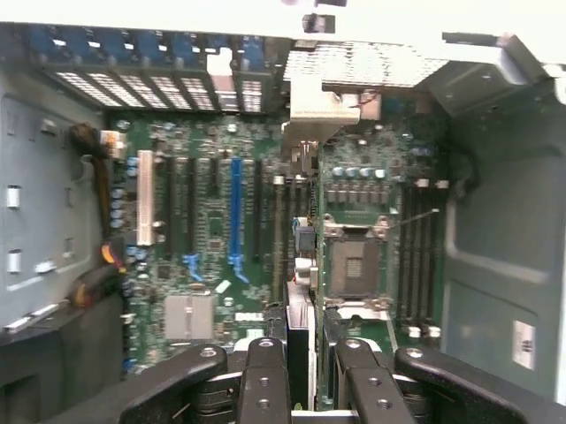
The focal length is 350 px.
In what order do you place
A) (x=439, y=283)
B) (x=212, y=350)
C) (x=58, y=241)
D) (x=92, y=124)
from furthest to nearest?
1. (x=439, y=283)
2. (x=92, y=124)
3. (x=58, y=241)
4. (x=212, y=350)

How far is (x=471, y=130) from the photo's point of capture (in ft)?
1.015

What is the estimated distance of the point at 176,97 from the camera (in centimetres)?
27.8

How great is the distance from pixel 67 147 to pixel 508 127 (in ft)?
1.098

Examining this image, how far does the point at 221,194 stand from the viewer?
0.328 metres

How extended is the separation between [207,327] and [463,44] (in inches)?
11.78

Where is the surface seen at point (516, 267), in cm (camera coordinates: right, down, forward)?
(17.3, 3.8, 25.4)

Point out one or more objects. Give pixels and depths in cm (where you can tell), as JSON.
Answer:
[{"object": "CPU socket", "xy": [351, 265], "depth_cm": 33.8}, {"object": "narrow dark strip", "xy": [300, 367]}]

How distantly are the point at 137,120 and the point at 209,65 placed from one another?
13.3cm

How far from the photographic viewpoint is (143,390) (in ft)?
0.275

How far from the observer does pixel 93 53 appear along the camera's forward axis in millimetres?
209

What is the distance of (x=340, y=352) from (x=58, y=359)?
19.5 centimetres

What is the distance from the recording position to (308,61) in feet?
0.816

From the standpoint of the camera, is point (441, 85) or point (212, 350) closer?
point (212, 350)

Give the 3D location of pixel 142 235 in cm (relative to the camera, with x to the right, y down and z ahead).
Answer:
(-12.5, 1.7, 31.3)

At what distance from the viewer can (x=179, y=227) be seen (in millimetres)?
326

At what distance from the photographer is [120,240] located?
317mm
